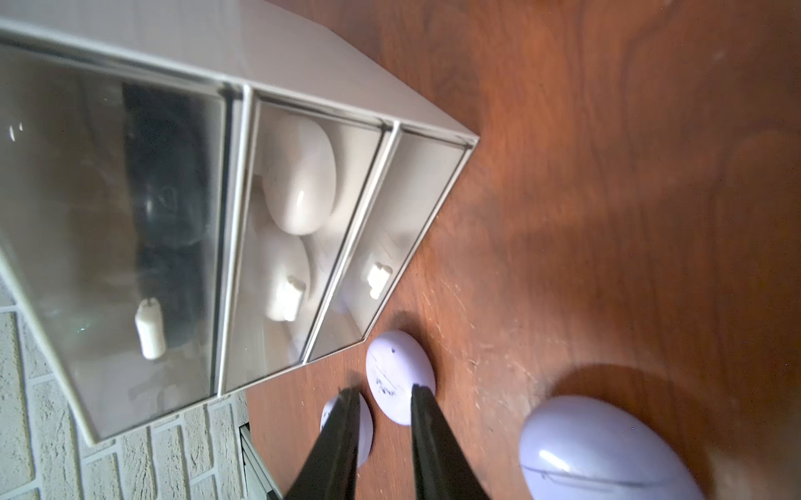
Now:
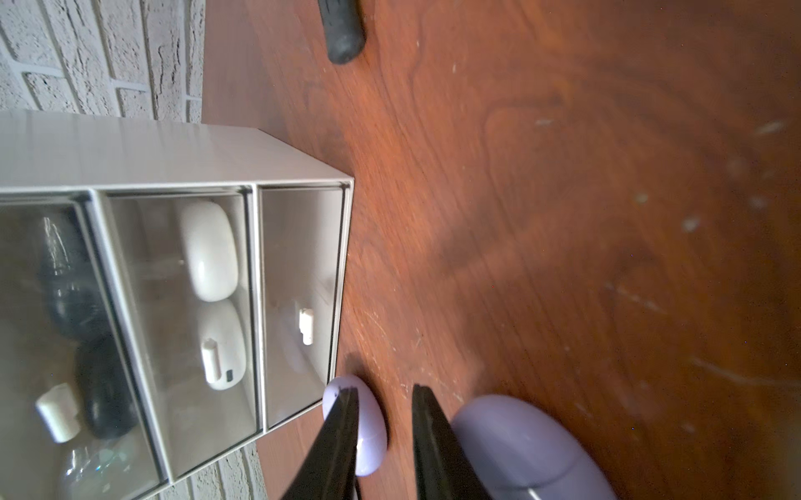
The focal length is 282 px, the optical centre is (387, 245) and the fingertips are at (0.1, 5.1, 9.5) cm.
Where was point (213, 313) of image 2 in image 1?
[286, 246]
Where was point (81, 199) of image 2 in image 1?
[228, 94]
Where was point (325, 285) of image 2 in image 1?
[396, 240]
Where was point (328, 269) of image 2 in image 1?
[406, 226]
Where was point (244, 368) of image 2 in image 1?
[303, 306]
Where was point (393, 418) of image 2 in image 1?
[446, 384]
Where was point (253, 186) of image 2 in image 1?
[395, 123]
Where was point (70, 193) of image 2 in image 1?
[219, 84]
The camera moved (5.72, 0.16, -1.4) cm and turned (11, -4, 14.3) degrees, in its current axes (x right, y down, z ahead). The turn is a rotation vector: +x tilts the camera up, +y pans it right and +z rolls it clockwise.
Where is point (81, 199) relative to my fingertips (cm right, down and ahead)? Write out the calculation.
Same point in image 1: (228, 94)
Lens distortion: small
With the camera's turn undone = (228, 94) rotated by (-11, 4, -14.3) degrees = (240, 197)
Disparity in x = 240 − 81 = 159 px
Pixels from centre = 240 − 387 = -147 px
Depth = (focal length × move right − pixels from centre × move ahead) / disparity = (282 × 5.72 − (-147) × (-1.4)) / 159 = (1613.04 − 205.8) / 159 = 1407.24 / 159 = 8.9 cm
Right of the camera = (x − centre x) × depth / focal length = (81 − 387) × 8.9 / 282 = -9.7 cm
Down from the camera = (y − centre y) × depth / focal length = (199 − 245) × 8.9 / 282 = -1.5 cm
Offset = (right, down, depth) − fingertips = (-9.7, -1.5, 8.9) − (0.1, 5.1, 9.5) = (-9.8, -6.6, -0.6) cm
Between the fingers? no
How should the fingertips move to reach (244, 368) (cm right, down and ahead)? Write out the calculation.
Same point in image 1: (303, 306)
Lens distortion: small
With the camera's turn undone = (303, 306) rotated by (-11, 4, -14.3) degrees = (344, 382)
Disparity in x = 344 − 244 = 100 px
Pixels from centre = 344 − 387 = -43 px
Depth = (focal length × move right − pixels from centre × move ahead) / disparity = (282 × 5.72 − (-43) × (-1.4)) / 100 = (1613.04 − 60.2) / 100 = 1552.84 / 100 = 15.5 cm
Right of the camera ≈ -7.9 cm
Down from the camera ≈ 6.3 cm
Offset = (right, down, depth) − fingertips = (-7.9, 6.3, 15.5) − (0.1, 5.1, 9.5) = (-8.0, 1.2, 6.0) cm
Between the fingers? no
